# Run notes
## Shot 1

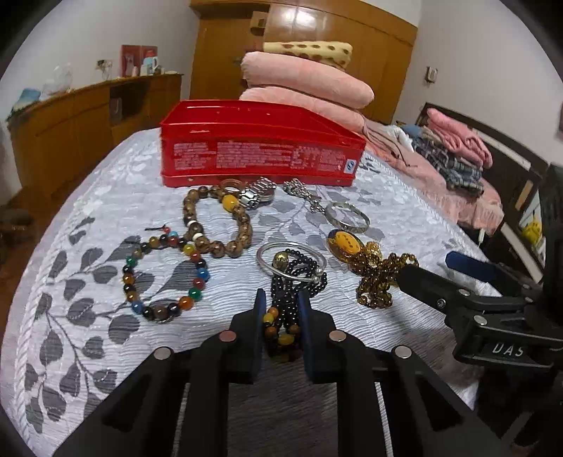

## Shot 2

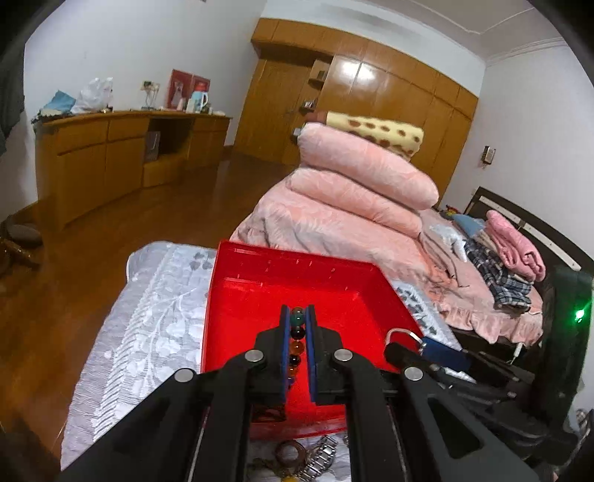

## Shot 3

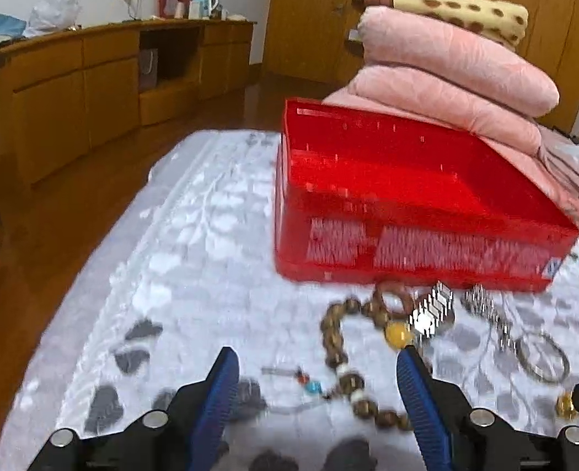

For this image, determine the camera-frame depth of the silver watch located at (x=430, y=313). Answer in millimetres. About 191 mm
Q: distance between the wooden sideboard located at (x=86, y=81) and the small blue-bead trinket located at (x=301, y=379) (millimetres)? About 1599 mm
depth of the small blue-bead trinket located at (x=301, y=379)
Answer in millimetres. About 157 mm
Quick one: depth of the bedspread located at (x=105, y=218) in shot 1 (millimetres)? About 147 mm
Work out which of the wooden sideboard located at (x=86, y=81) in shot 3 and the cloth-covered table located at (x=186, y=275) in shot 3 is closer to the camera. The cloth-covered table
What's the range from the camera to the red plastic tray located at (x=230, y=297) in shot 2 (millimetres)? About 297 mm
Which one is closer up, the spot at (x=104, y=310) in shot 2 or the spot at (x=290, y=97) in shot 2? The spot at (x=104, y=310) in shot 2
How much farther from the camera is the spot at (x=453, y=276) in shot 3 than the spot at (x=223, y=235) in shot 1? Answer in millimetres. 57 mm
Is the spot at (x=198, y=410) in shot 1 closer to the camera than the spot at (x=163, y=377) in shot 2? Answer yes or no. Yes
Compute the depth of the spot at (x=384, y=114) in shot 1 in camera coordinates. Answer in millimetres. About 2802 mm
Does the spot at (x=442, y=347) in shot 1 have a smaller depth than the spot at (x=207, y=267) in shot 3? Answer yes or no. Yes
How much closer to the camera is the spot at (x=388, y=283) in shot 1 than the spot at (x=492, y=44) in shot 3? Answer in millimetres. 623 mm
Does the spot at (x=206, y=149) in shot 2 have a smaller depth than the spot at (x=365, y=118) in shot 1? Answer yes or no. No
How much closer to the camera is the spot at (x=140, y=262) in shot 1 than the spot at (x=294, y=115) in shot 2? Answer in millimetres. 3001 mm
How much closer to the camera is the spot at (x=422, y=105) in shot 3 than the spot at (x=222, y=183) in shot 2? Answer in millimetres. 1179 mm
